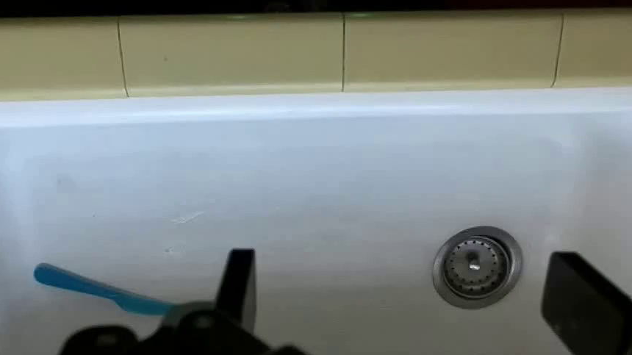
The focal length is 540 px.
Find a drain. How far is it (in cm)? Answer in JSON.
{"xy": [476, 267], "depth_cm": 66.4}
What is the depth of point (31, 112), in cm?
40.1
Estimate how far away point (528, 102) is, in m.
0.42
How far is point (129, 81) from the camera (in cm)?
37.6
